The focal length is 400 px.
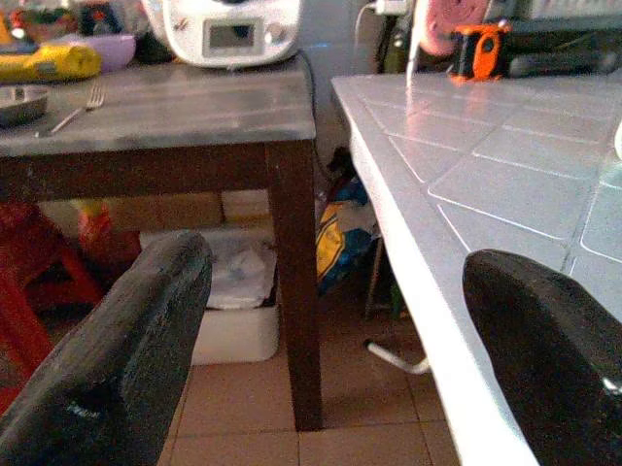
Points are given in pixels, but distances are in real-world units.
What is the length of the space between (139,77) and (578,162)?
0.795m

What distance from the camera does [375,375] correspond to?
40.34 inches

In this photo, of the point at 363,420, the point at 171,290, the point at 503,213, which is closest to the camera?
the point at 171,290

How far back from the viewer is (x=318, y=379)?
0.804 metres

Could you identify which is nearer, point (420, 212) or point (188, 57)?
point (420, 212)

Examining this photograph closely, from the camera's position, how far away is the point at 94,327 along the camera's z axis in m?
0.064

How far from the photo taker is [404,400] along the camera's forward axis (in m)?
0.960

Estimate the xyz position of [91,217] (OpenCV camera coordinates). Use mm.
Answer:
(-628, -38, 1118)

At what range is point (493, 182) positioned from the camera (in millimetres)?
319

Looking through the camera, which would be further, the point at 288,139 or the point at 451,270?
the point at 288,139

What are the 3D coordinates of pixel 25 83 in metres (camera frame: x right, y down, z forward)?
(-0.565, -0.292, 0.775)

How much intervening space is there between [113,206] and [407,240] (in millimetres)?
995

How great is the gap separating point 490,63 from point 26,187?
29.05 inches

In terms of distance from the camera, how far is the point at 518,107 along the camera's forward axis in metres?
0.522

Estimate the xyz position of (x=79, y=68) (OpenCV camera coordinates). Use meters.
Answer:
(-0.461, -0.322, 0.776)

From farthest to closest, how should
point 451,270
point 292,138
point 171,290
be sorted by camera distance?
point 292,138, point 451,270, point 171,290

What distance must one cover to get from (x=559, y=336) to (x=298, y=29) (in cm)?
85.0

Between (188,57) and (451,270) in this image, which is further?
(188,57)

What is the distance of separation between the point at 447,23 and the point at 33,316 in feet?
3.335

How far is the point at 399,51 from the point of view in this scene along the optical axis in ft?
2.624

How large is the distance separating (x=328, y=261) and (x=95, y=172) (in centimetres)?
53.8

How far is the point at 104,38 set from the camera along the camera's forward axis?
915 millimetres

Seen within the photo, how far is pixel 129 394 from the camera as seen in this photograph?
61 millimetres
